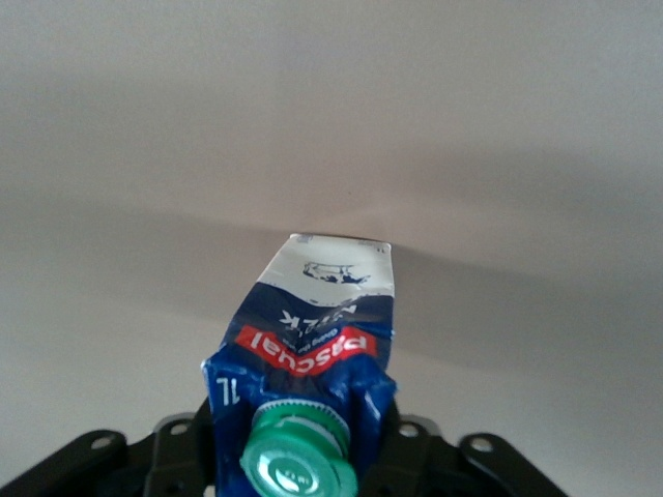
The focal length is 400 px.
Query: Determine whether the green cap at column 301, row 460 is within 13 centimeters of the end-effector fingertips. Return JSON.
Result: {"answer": true}
